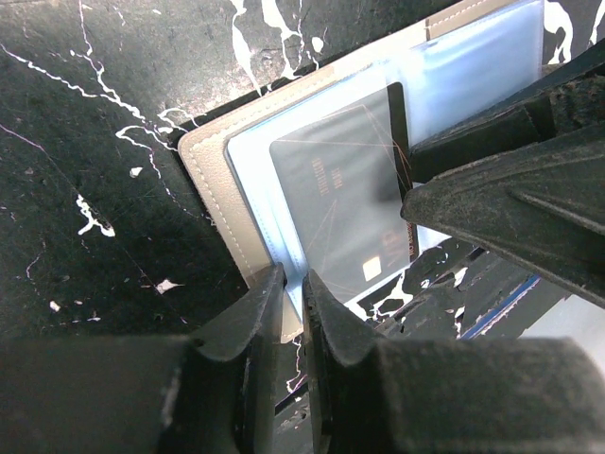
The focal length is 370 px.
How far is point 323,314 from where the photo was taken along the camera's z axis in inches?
3.76

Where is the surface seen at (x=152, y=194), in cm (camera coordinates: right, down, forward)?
(-4.5, -1.1, 11.7)

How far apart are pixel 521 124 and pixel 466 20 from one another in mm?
49

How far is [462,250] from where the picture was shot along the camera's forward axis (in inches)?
8.43

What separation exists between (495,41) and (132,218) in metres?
0.16

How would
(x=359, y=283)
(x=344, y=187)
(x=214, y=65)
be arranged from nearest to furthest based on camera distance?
(x=214, y=65), (x=344, y=187), (x=359, y=283)

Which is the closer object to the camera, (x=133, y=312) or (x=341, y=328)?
(x=341, y=328)

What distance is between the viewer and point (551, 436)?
0.03 m

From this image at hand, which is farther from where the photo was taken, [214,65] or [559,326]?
[559,326]

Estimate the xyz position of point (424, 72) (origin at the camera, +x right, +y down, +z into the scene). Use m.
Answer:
(0.050, -0.061, 0.143)

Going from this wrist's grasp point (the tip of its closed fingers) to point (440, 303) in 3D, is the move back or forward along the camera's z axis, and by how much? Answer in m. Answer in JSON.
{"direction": "forward", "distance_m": 0.079}

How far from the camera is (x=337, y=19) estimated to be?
0.12m

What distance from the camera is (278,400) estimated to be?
18.8cm

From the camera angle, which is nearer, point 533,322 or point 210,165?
point 210,165

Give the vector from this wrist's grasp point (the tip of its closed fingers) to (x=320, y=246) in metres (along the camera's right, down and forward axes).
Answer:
(0.012, -0.012, 0.001)

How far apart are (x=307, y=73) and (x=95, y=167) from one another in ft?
0.24

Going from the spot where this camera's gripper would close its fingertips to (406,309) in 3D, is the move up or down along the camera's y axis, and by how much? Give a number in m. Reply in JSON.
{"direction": "down", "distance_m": 0.027}

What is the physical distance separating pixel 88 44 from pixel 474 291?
242 millimetres

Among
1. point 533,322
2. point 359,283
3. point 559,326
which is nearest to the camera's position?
point 359,283

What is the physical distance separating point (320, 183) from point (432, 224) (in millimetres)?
43

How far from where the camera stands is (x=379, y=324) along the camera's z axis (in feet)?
0.67

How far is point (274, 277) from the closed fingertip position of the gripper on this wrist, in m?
0.02

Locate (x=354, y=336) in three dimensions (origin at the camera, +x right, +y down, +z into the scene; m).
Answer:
(0.013, 0.023, 0.081)

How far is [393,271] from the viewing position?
17.6cm

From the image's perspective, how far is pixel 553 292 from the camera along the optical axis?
30.0 cm

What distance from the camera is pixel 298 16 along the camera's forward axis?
0.12 m

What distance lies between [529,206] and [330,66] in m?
0.08
